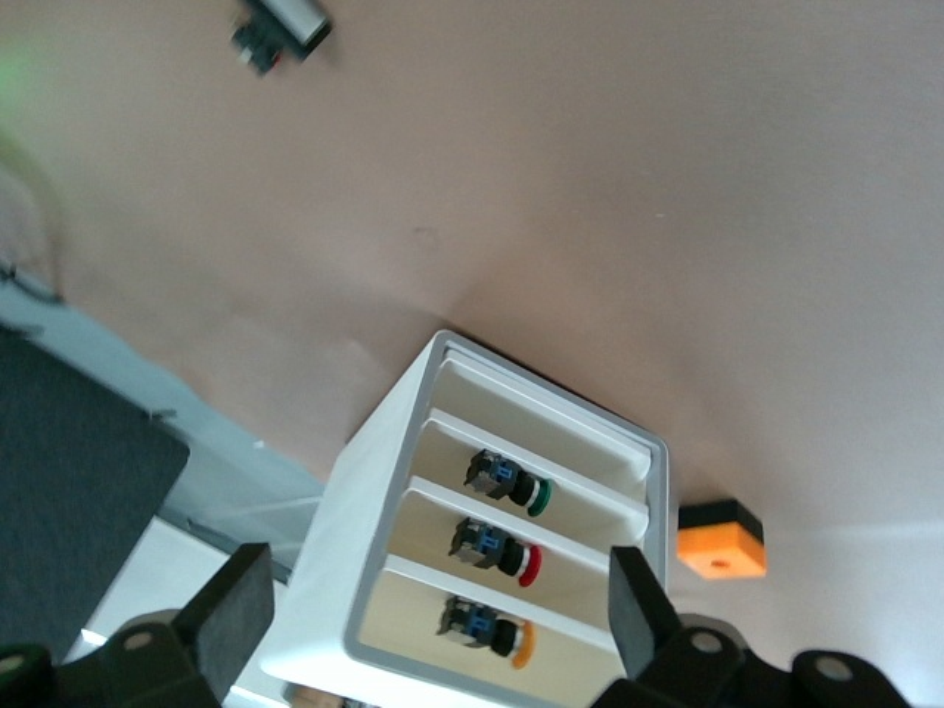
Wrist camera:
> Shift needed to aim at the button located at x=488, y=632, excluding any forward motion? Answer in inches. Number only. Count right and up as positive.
[+0.8, -7.3]
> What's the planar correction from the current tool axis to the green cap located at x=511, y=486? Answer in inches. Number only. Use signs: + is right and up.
[+1.6, -3.4]
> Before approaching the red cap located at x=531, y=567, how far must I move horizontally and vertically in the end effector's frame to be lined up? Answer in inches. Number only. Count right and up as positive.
[+2.3, -6.0]
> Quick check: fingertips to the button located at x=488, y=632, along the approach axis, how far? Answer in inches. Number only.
11.3
